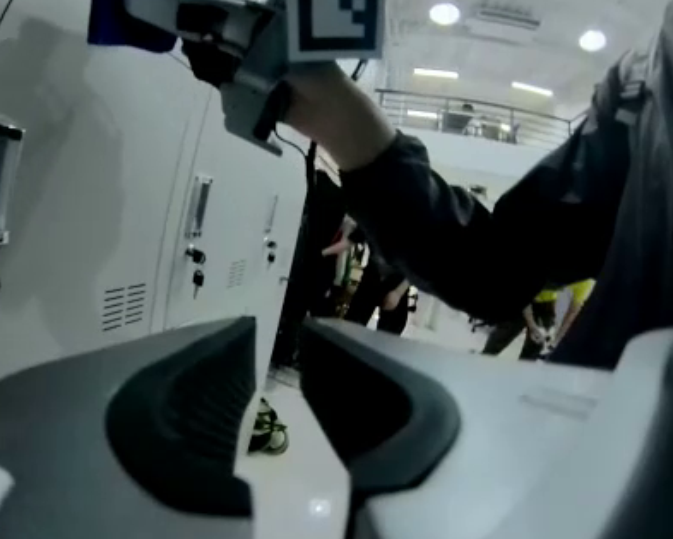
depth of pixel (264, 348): 85.5 cm
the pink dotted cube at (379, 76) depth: Pink dotted cube not visible
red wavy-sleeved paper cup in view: No
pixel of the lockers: (69, 175)
